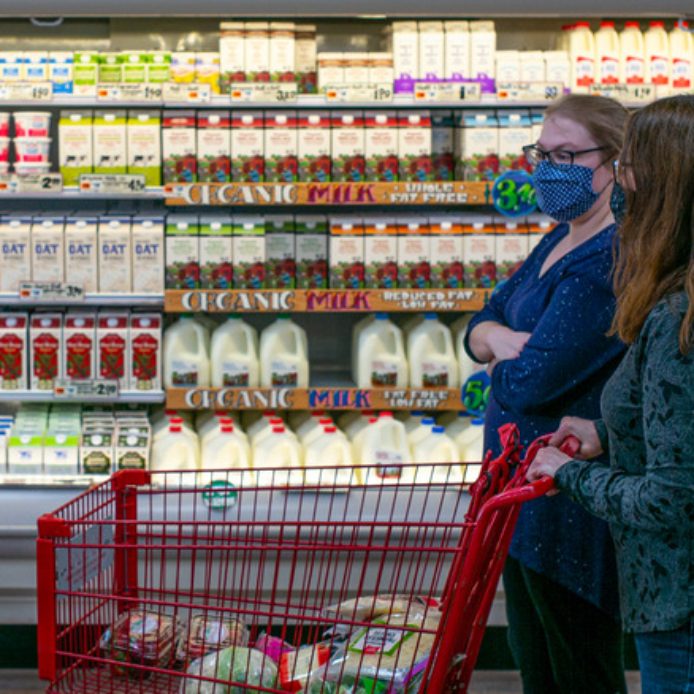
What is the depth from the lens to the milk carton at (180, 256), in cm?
388.1
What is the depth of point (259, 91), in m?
3.797
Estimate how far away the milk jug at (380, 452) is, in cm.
389.8
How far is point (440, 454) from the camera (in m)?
3.904
